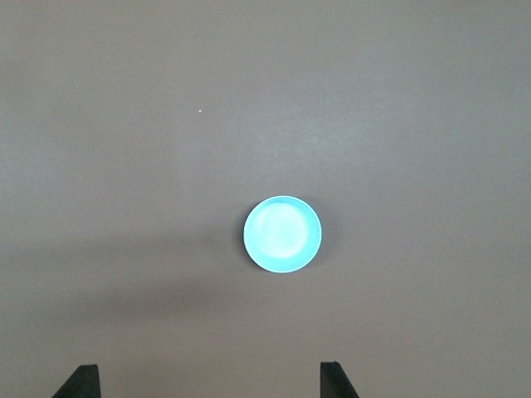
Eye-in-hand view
<question>Does the blue bowl surpass 7 centimeters in width?</question>
<answer>yes</answer>
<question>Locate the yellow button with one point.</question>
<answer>This image doesn't seem to have a yellow button in it.</answer>
